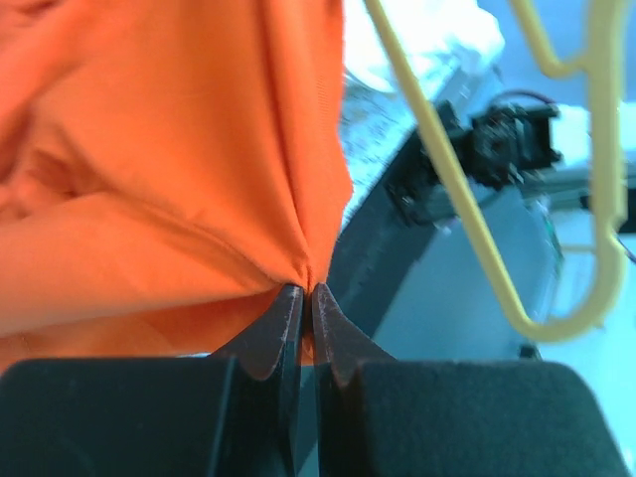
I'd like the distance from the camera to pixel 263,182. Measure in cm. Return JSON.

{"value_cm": 14.1}

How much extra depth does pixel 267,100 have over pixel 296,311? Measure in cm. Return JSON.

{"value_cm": 3.5}

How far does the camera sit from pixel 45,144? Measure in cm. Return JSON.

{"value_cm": 15.7}

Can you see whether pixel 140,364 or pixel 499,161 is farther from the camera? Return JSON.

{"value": "pixel 499,161"}

